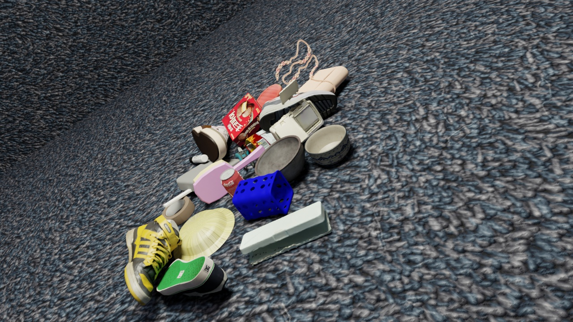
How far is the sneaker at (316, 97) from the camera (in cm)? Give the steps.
Edges: (259, 117), (336, 100)
Physical size parallel to the image plane ≈ 23.9 cm
Size in pixels = √((336 - 259)² + (117 - 100)²) = 79 px
Focal length ≈ 410 px
Distance from the camera = focal length × physical size / size in pixels = 410 × 23.9 / 79 = 124.0 cm
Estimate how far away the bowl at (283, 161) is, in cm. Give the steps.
Edges: (255, 163), (305, 163)
Physical size parallel to the image plane ≈ 12.9 cm
Size in pixels = 305 - 255 = 50 px
Distance from the camera = focal length × physical size / size in pixels = 410 × 12.9 / 50 = 105.8 cm
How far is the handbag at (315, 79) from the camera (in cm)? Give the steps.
Edges: (285, 60), (334, 92)
Physical size parallel to the image plane ≈ 18.7 cm
Size in pixels = √((334 - 285)² + (92 - 60)²) = 59 px
Distance from the camera = focal length × physical size / size in pixels = 410 × 18.7 / 59 = 129.9 cm
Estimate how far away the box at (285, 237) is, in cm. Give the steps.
Edges: (241, 252), (328, 215)
Physical size parallel to the image plane ≈ 20.3 cm
Size in pixels = √((328 - 241)² + (252 - 215)²) = 95 px
Distance from the camera = focal length × physical size / size in pixels = 410 × 20.3 / 95 = 87.6 cm
